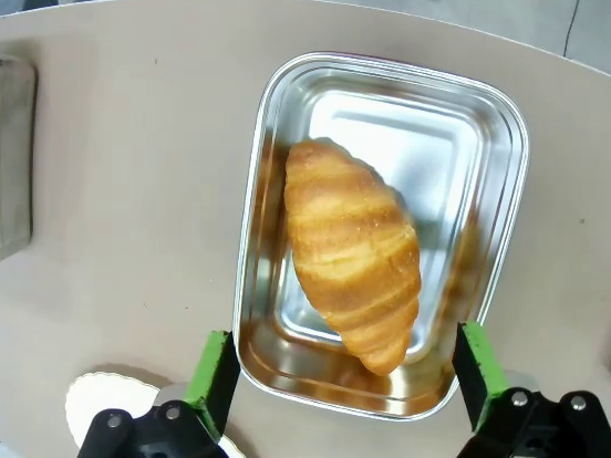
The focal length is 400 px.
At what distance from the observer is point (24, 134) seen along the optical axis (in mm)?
264

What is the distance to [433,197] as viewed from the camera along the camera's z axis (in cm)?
22.9

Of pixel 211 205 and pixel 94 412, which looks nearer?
pixel 211 205

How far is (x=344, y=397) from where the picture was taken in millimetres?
219

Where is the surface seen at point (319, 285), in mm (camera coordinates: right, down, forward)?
(7, 29, 204)

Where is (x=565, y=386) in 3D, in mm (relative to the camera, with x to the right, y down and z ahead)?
(196, 121, 241)

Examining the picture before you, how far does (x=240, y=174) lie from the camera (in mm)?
250

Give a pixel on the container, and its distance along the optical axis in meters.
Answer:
(500, 186), 0.184 meters

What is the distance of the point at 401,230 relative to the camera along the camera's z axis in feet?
0.65

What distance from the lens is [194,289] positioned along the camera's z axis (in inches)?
10.98

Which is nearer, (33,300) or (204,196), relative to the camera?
(204,196)

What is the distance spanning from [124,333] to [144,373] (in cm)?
4.0

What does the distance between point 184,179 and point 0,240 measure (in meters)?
0.17

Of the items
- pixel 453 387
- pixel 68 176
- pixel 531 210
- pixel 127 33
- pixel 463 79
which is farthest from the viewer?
pixel 68 176

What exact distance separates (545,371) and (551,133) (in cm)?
16.9

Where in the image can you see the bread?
(352, 260)

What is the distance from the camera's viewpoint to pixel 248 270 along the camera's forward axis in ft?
0.69

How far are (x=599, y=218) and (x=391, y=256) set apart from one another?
0.15 metres

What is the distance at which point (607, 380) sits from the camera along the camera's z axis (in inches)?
9.17
